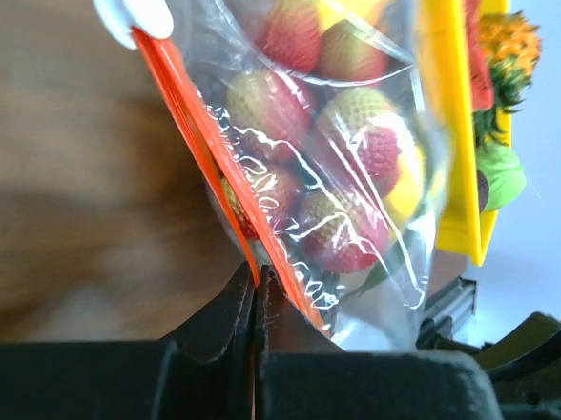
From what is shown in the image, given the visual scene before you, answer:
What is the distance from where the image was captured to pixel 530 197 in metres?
0.688

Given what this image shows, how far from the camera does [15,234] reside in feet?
0.432

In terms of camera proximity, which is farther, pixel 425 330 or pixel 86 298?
pixel 425 330

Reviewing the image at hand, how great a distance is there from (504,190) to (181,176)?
0.480 metres

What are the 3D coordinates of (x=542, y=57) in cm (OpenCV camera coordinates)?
(47.5, -27.7, 66.8)

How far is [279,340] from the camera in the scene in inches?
3.02

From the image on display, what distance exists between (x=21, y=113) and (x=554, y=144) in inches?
31.29

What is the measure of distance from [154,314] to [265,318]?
109mm

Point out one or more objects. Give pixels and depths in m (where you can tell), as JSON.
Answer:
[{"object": "white slider", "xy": [133, 5], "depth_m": 0.082}, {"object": "orange-red zipper strip", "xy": [202, 145]}]

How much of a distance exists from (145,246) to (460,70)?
324 mm

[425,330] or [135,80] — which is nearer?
[135,80]

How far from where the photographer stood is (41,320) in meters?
0.140

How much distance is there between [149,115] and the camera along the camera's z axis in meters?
0.169

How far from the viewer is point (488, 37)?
43.9 cm

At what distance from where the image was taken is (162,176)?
17.7 centimetres

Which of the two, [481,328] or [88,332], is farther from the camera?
[481,328]

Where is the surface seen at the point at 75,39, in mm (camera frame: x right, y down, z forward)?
(-79, -66, 142)

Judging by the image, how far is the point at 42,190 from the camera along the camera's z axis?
0.137 m
